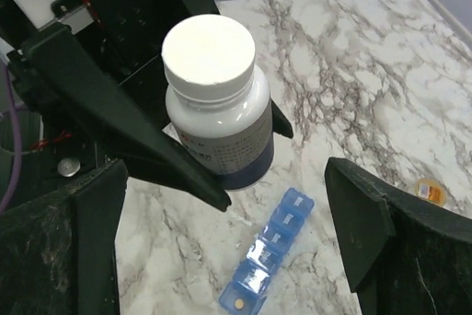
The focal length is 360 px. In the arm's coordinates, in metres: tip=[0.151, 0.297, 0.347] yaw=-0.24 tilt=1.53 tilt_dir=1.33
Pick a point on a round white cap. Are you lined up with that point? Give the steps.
Round white cap: at (209, 50)
Spot straight below the gripper: (208, 312)
Error right in the image ≈ -0.009 m
Error up in the image ≈ 0.036 m
Image right, in the arm's axes = (cos(yaw), sin(yaw)) = (cos(-0.24), sin(-0.24)) = (0.971, -0.238)
Image up, in the arm's axes = (-sin(yaw), cos(yaw)) = (0.238, 0.971)
Move = error right · image right + error up · image up = -0.009 · (0.971, -0.238) + 0.036 · (0.238, 0.971) = (0.000, 0.037) m
New position = tip + move = (0.151, 0.297) + (0.000, 0.037) = (0.151, 0.334) m
Length of the move = √(0.000² + 0.037²) = 0.037 m
Lined up (within 0.02 m)? 0.037 ≥ 0.02, so no
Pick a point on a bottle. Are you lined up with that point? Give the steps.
Bottle: at (217, 96)
Spot straight below the gripper: (208, 312)
Error right in the image ≈ -0.005 m (measured in the arm's xy plane; from this camera angle, the point appears right of the landing spot)
Error up in the image ≈ 0.019 m
Image right, in the arm's axes = (cos(yaw), sin(yaw)) = (cos(-0.24), sin(-0.24)) = (0.971, -0.238)
Image up, in the arm's axes = (-sin(yaw), cos(yaw)) = (0.238, 0.971)
Move = error right · image right + error up · image up = -0.005 · (0.971, -0.238) + 0.019 · (0.238, 0.971) = (0.000, 0.020) m
New position = tip + move = (0.151, 0.297) + (0.000, 0.020) = (0.151, 0.317) m
Length of the move = √(0.000² + 0.020²) = 0.02000 m
Lined up (within 0.02 m)? 0.02000 ≥ 0.02, so no
